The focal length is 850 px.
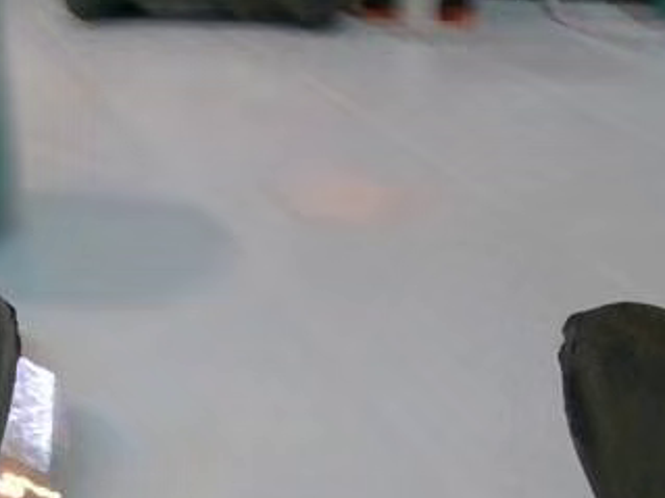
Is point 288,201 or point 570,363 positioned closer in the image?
point 570,363

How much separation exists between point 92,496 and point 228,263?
12.1cm

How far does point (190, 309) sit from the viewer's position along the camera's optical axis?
27.5cm

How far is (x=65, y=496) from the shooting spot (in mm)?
195

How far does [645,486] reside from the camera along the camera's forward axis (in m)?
0.087

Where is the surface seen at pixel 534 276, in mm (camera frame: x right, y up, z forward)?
(69, -10, 303)

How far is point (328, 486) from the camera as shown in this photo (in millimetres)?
207

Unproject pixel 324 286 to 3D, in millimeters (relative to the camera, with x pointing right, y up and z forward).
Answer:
(-3, -13, 291)

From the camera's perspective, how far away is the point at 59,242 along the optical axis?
12.27 inches

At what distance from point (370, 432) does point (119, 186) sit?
18.4 cm

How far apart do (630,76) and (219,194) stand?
0.912ft

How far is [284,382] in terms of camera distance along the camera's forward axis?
9.57 inches

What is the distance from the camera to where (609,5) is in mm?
639

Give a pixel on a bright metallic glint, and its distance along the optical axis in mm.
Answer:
(28, 442), 203 mm

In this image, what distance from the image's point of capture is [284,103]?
457mm

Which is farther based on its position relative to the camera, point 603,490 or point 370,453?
point 370,453

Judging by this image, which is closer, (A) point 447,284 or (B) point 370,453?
(B) point 370,453

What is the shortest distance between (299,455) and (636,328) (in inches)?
5.43
